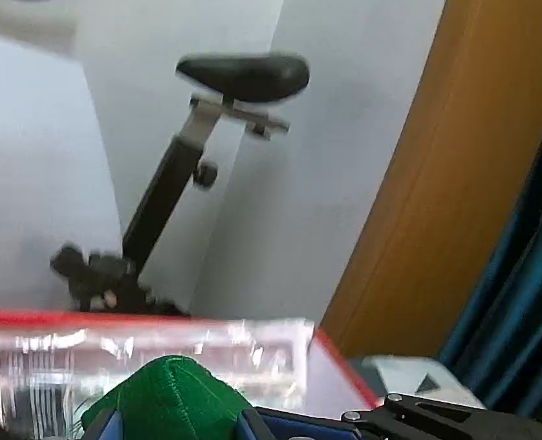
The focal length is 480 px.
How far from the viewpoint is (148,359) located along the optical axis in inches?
12.14

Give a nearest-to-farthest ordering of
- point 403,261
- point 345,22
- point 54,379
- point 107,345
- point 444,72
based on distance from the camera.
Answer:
point 54,379 → point 107,345 → point 444,72 → point 403,261 → point 345,22

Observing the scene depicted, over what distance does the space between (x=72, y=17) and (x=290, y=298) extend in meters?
0.771

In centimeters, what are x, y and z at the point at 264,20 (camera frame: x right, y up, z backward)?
(0.3, 50.4, -115.0)

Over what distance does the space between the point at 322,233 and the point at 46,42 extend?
71.0 centimetres

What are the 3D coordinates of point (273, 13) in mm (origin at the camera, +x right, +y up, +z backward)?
(27, 528, -1153)

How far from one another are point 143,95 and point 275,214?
1.348ft

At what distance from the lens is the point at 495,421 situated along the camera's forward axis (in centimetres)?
18.6

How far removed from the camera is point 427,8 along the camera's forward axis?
743 millimetres

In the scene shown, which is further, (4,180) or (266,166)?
(266,166)

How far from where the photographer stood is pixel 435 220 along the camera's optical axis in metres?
0.803

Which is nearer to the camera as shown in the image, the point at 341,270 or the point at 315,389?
the point at 315,389

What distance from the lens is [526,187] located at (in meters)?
0.898

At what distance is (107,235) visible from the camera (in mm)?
887

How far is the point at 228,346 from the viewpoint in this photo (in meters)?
0.340

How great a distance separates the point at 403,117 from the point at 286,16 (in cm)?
51.6

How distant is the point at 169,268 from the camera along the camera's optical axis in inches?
51.82

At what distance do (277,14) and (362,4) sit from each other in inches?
12.55

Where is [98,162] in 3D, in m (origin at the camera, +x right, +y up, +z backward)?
(-0.334, 0.121, -0.909)

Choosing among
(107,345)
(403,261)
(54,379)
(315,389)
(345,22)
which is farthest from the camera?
(345,22)

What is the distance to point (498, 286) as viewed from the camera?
0.956m

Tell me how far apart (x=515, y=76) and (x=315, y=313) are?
58.4 cm

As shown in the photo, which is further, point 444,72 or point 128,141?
point 128,141
